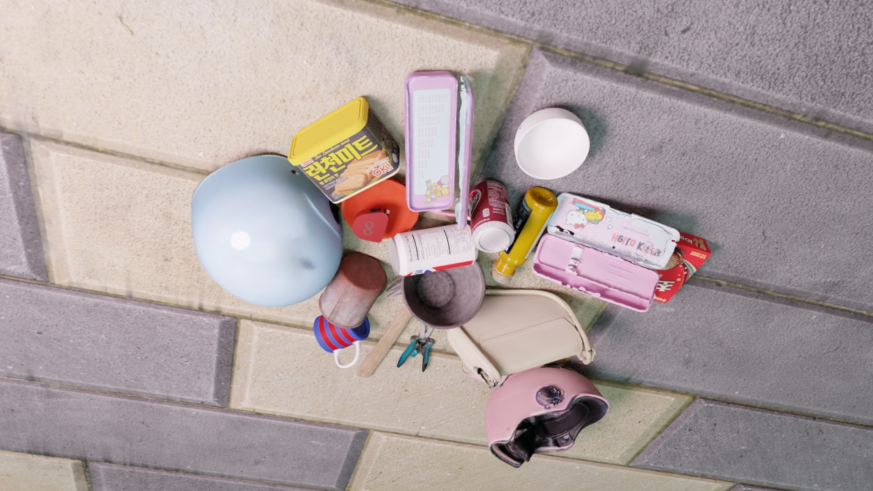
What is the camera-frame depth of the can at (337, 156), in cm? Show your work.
Edge pixels: (303, 173), (386, 127)
Physical size across the view ≈ 13.7 cm
Apparent size = √((386 − 303)² + (173 − 127)²) = 95 px
Focal length ≈ 630 px
Distance = focal length × physical size / apparent size = 630 × 13.7 / 95 = 90.9 cm
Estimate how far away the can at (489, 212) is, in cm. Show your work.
Edge pixels: (484, 180), (496, 253)
Physical size across the view ≈ 11.4 cm
Apparent size = √((496 − 484)² + (253 − 180)²) = 74 px
Distance = focal length × physical size / apparent size = 630 × 11.4 / 74 = 97.1 cm
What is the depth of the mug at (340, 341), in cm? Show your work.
Edge pixels: (313, 329), (370, 329)
Physical size across the view ≈ 10.6 cm
Apparent size = 370 − 313 = 57 px
Distance = focal length × physical size / apparent size = 630 × 10.6 / 57 = 117.2 cm
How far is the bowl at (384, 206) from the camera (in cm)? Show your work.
Edge pixels: (343, 219), (405, 188)
Physical size across the view ≈ 11.0 cm
Apparent size = √((405 − 343)² + (219 − 188)²) = 69 px
Distance = focal length × physical size / apparent size = 630 × 11.0 / 69 = 100.4 cm
